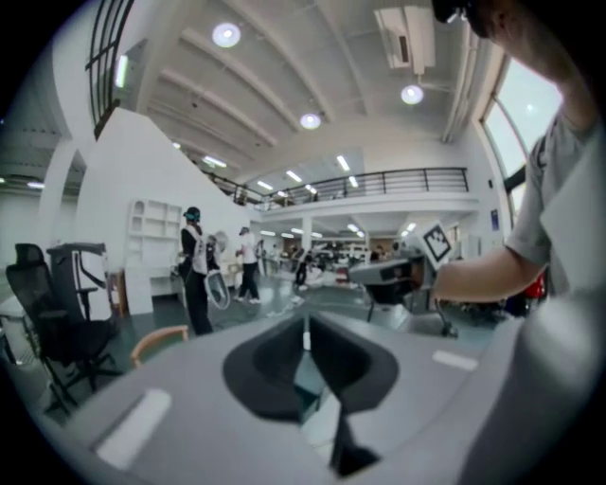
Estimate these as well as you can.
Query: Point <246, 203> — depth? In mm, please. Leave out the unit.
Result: 6095
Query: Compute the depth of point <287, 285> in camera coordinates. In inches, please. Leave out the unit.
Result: 183.8
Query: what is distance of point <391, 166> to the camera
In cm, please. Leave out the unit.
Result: 377.2
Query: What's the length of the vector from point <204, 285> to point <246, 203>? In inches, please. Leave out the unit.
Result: 215.4
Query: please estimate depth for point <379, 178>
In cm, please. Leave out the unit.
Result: 394.1
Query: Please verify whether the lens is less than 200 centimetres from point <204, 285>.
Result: yes
